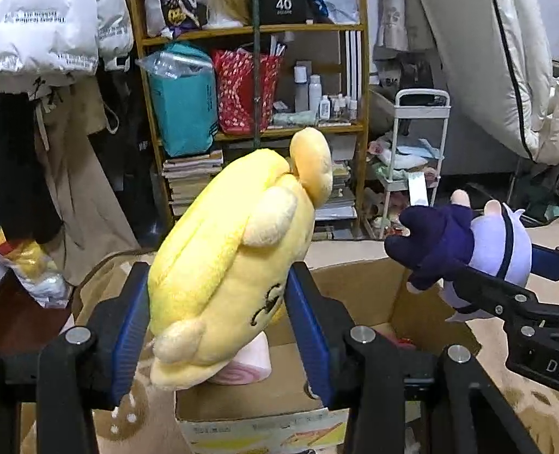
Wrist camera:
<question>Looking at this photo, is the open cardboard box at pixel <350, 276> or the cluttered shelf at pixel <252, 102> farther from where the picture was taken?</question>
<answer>The cluttered shelf is more distant.</answer>
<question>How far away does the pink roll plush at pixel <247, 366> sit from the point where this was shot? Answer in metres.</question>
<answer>It's roughly 0.299 m from the lens.</answer>
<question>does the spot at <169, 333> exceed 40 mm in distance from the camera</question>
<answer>yes</answer>
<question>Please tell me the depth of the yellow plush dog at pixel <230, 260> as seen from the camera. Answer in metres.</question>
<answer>Maybe 0.102 m.</answer>
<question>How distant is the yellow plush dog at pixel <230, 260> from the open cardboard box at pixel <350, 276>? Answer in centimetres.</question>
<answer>Roughly 25.9 cm in a straight line.</answer>
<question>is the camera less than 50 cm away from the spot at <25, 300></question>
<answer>no</answer>
